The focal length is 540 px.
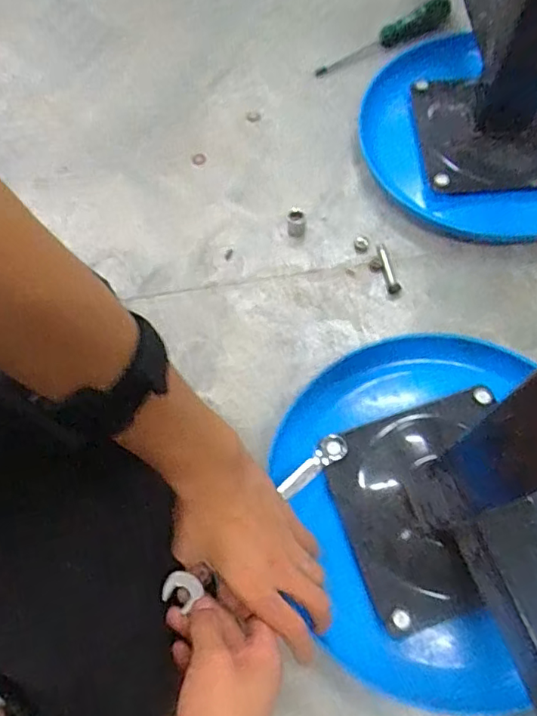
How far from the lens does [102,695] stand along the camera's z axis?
1.178 feet

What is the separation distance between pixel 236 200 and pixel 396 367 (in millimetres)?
269

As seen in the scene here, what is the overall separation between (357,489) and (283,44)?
592 mm

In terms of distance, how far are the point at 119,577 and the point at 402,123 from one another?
55.3cm

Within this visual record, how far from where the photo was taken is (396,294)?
0.55 metres

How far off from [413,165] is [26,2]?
59.2 centimetres

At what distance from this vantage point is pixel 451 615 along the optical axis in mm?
404

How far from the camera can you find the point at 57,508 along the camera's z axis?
36.1cm

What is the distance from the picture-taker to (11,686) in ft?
1.14

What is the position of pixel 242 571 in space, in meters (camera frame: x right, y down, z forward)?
(-0.017, 0.143, 0.359)

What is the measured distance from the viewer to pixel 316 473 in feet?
1.48

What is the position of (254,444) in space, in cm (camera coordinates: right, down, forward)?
(-1.3, 7.8, 48.4)

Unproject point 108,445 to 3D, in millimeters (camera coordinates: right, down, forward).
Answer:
(-106, 59, 359)

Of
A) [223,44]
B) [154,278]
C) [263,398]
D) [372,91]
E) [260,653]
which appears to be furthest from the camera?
[223,44]

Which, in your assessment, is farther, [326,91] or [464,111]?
[326,91]

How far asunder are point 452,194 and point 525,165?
78mm

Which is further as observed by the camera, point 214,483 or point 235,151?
point 235,151

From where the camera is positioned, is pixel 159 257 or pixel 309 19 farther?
pixel 309 19

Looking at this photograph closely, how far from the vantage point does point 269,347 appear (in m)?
0.54

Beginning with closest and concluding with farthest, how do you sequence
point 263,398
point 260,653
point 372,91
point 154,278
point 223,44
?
point 260,653, point 263,398, point 154,278, point 372,91, point 223,44

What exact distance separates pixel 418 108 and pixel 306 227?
0.652ft

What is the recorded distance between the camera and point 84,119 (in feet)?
2.28

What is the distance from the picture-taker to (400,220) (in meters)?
0.58
